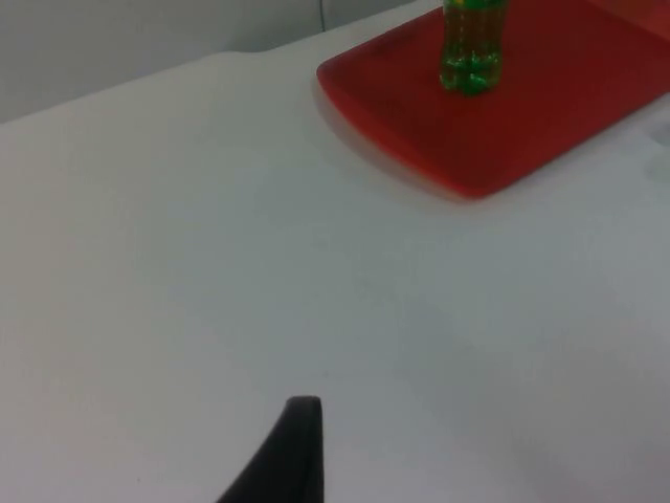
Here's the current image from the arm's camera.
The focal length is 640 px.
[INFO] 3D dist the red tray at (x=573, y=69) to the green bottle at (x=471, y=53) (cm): 12.2
